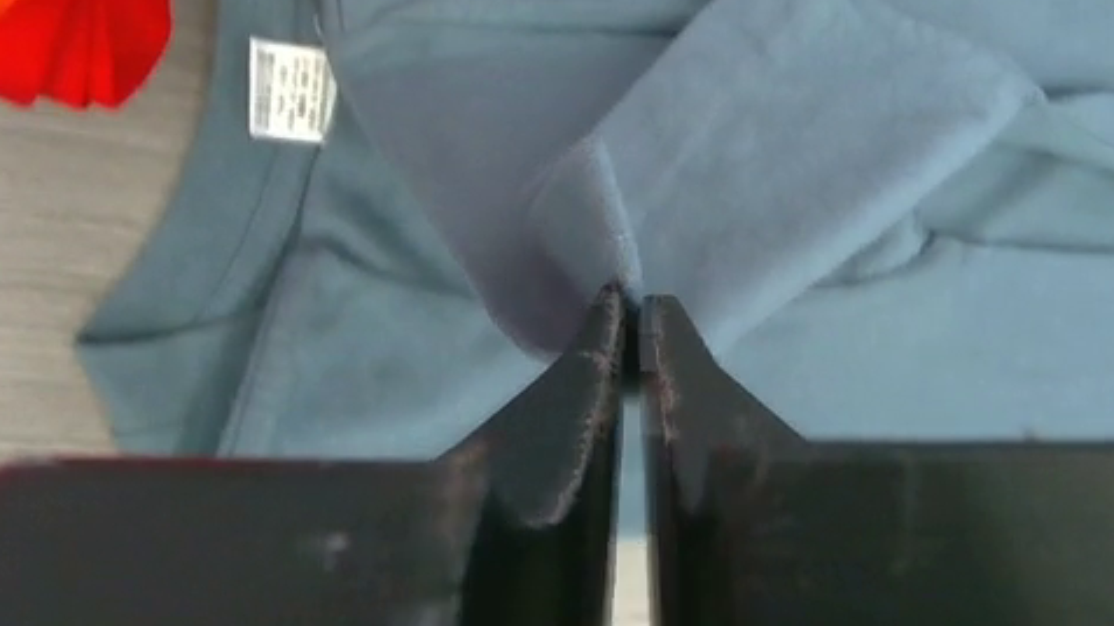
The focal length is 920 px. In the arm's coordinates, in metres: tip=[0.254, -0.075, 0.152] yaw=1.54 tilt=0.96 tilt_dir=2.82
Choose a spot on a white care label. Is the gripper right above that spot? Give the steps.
White care label: pixel (290, 82)
Spot straight below the gripper: (490, 267)
Error right in the image ≈ -0.051 m
Error up in the image ≈ 0.050 m
Image right, in the arm's axes = (cos(yaw), sin(yaw)) = (cos(1.54), sin(1.54)) = (0.031, 1.000)
Image up, in the arm's axes = (-sin(yaw), cos(yaw)) = (-1.000, 0.031)
Move = error right * image right + error up * image up = -0.051 * (0.031, 1.000) + 0.050 * (-1.000, 0.031) = (-0.052, -0.049) m
Target = tip + move = (0.254, -0.075) + (-0.052, -0.049) = (0.202, -0.124) m
Distance to move = sqrt((-0.052)^2 + (-0.049)^2) = 0.071 m
Lined up (within 0.02 m)? 0.071 >= 0.02, so no
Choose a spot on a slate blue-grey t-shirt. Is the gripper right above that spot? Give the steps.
Slate blue-grey t-shirt: pixel (1063, 92)
Spot straight below the gripper: (490, 267)
Error right in the image ≈ 0.224 m
Error up in the image ≈ 0.062 m
Image right, in the arm's axes = (cos(yaw), sin(yaw)) = (cos(1.54), sin(1.54)) = (0.031, 1.000)
Image up, in the arm's axes = (-sin(yaw), cos(yaw)) = (-1.000, 0.031)
Move = error right * image right + error up * image up = 0.224 * (0.031, 1.000) + 0.062 * (-1.000, 0.031) = (-0.055, 0.226) m
Target = tip + move = (0.254, -0.075) + (-0.055, 0.226) = (0.199, 0.151) m
Distance to move = sqrt((-0.055)^2 + 0.226^2) = 0.233 m
Lined up (within 0.02 m)? 0.233 >= 0.02, so no
